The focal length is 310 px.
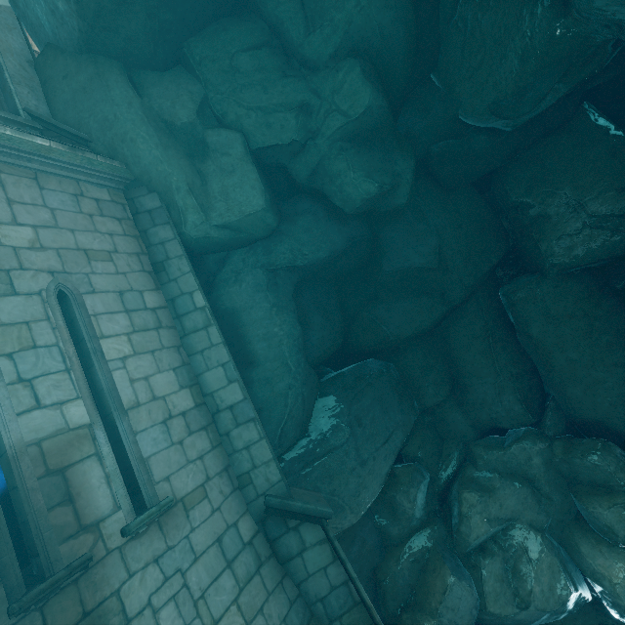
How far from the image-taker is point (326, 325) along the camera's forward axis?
816 cm

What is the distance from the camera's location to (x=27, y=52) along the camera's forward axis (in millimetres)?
6043

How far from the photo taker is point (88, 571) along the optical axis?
3004 millimetres

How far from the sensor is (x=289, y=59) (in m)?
5.95

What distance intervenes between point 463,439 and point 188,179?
39.0 ft

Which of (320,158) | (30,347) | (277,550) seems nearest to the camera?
(30,347)

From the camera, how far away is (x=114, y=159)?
5.49 metres

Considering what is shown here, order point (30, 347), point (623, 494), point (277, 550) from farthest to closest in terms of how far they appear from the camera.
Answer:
point (623, 494), point (277, 550), point (30, 347)

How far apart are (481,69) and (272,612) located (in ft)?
32.7

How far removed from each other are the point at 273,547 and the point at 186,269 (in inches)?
176

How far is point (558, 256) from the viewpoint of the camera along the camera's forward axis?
9.56 metres

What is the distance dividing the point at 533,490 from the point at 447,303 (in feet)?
21.7

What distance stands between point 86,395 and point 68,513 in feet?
3.89

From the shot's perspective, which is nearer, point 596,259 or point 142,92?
point 142,92

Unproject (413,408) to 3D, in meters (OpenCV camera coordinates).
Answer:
(3.60, 3.42, 11.12)

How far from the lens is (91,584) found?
9.77 ft

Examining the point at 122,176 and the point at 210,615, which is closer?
the point at 210,615

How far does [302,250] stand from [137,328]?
3.69m

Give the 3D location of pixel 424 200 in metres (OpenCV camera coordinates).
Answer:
(3.46, -3.46, 9.68)

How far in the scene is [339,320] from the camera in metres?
8.95

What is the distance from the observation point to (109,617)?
2.97 m

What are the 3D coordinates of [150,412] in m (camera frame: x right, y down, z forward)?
(-2.14, 1.32, 4.13)
